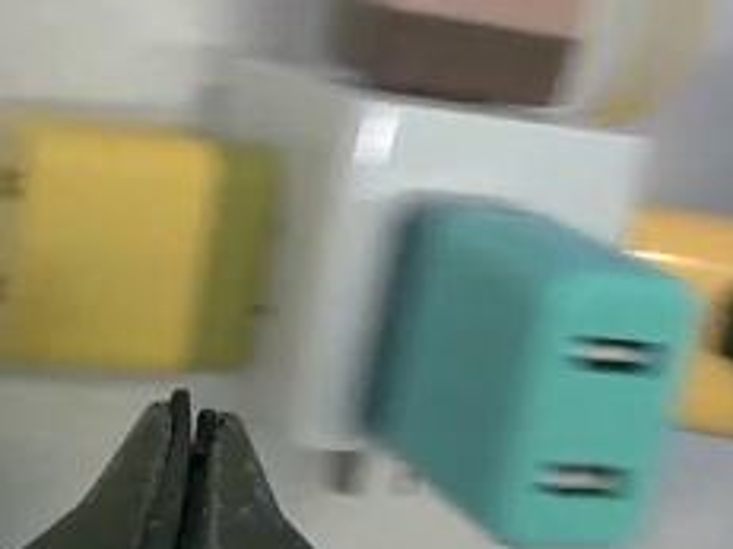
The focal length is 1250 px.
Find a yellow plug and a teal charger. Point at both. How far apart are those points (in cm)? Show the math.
Yellow plug: pixel (721, 255), depth: about 23.3 cm
Teal charger: pixel (531, 360), depth: about 16.3 cm
Gap in the image plane: about 5.4 cm
Depth gap = 23.3 - 16.3 = 7.0 cm
Total distance = sqrt(gap in the image plane^2 + depth gap^2) = sqrt(5.4^2 + 7.0^2) = 8.8 cm
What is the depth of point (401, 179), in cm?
19.5
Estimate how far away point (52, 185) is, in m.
0.197
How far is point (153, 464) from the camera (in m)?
0.120
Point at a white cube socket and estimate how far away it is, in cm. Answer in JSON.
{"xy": [369, 153], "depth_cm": 19.3}
